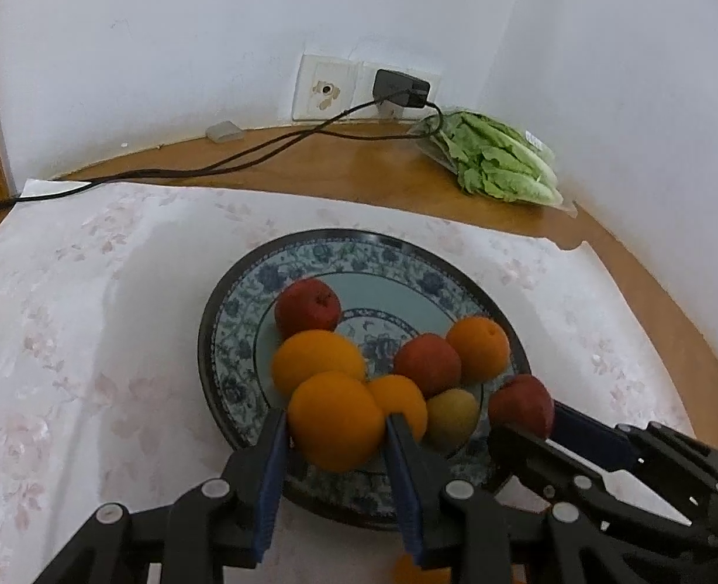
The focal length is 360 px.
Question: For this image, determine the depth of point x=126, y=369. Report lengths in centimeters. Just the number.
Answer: 14.1

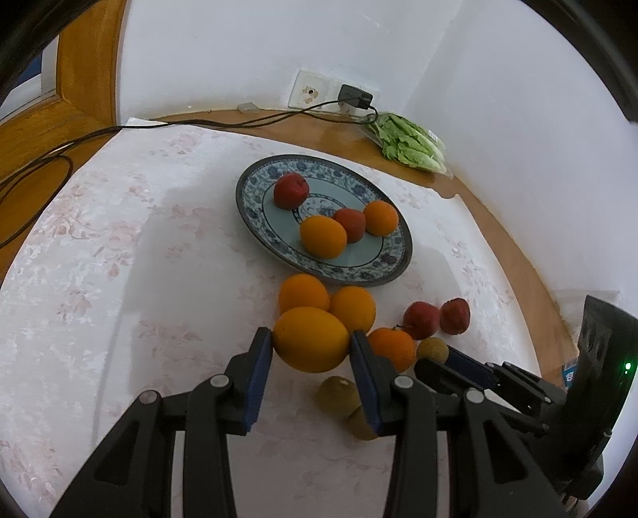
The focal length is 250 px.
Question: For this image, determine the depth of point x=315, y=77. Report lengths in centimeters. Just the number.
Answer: 38.3

